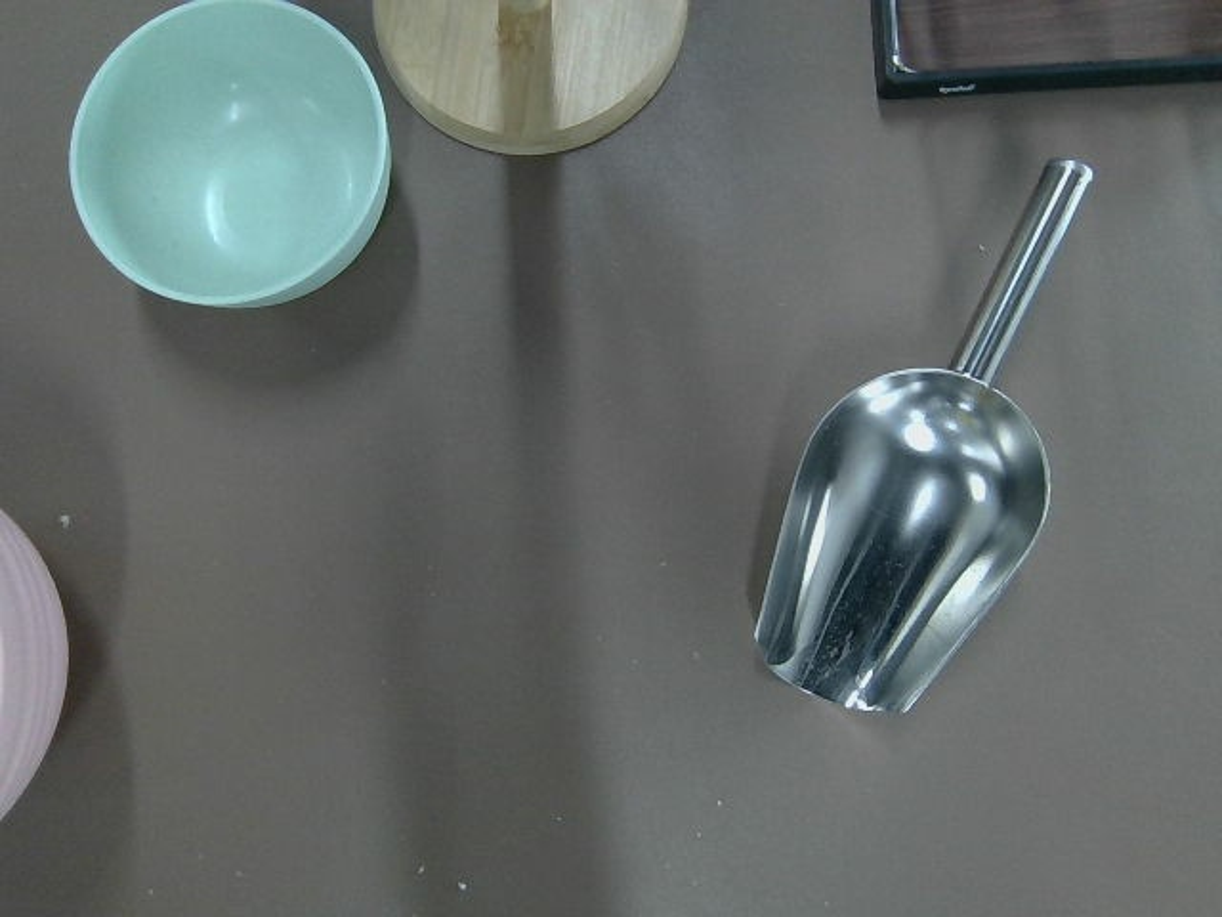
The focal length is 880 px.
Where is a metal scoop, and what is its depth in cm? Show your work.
Location: (909, 554)
Endpoints: (866, 382), (1049, 489)
Apparent span = sqrt((1049 - 866)**2 + (489 - 382)**2) = 212 px
Real span ~ 8.4 cm
Distance from the camera = focal length * real span / apparent span = 880 * 8.4 / 212 = 34.9 cm
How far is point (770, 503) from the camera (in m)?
0.398
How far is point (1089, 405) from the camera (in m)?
0.395
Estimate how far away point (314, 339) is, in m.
0.416
